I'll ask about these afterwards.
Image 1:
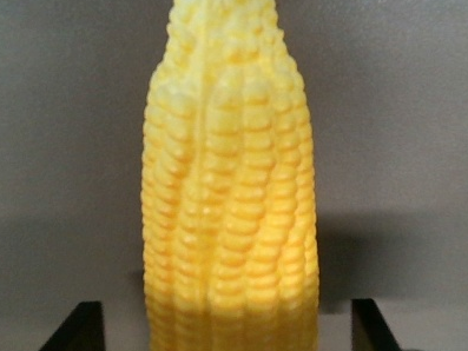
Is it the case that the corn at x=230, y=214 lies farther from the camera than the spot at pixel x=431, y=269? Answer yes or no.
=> No.
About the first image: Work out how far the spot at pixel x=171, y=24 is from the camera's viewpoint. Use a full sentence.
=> The spot at pixel x=171, y=24 appears at a camera distance of 10.2 cm.
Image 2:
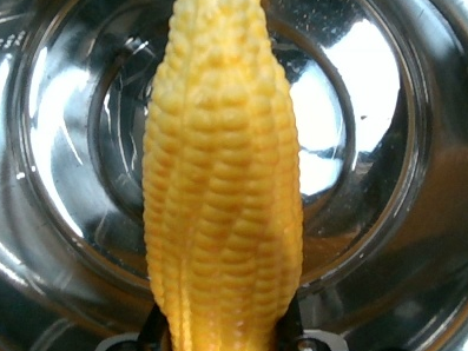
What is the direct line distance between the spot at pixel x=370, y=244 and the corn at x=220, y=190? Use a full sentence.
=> The 3D distance between the spot at pixel x=370, y=244 and the corn at x=220, y=190 comes to 14.6 cm.
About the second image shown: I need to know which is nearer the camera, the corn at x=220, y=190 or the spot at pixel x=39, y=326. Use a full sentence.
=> Out of the corn at x=220, y=190 and the spot at pixel x=39, y=326, closest to the camera is the corn at x=220, y=190.
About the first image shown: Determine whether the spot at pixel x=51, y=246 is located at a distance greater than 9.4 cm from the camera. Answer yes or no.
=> Yes.
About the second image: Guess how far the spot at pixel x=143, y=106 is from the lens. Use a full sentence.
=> The distance from the camera to the spot at pixel x=143, y=106 is 19.8 cm.
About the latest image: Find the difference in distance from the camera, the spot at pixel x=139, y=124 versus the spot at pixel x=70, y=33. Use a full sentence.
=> From the camera, the spot at pixel x=139, y=124 is more distant than the spot at pixel x=70, y=33 by 3.1 cm.
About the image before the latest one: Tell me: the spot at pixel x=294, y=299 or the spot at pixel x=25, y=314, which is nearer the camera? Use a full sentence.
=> Looking at the spot at pixel x=294, y=299 and the spot at pixel x=25, y=314, what sits nearer the lens is the spot at pixel x=294, y=299.
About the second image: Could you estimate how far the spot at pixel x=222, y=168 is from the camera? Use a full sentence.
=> The distance between the lens and the spot at pixel x=222, y=168 is 11.2 cm.
